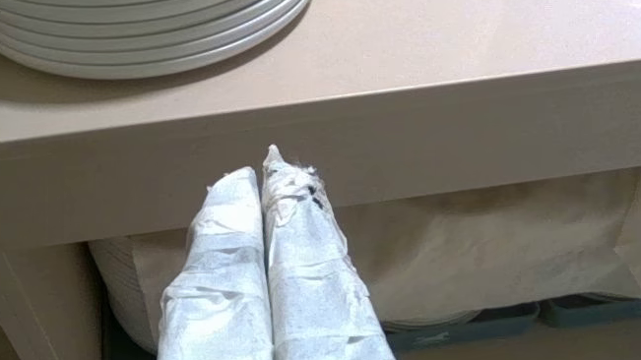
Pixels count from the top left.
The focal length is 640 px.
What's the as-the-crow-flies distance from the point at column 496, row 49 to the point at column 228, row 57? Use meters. approximately 0.153 meters
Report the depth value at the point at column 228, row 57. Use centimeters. approximately 36.0 centimeters
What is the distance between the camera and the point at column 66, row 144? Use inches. approximately 12.9 inches
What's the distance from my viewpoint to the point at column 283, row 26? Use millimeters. approximately 385 millimeters
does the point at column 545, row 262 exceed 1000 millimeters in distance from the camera nope
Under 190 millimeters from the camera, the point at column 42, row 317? nope
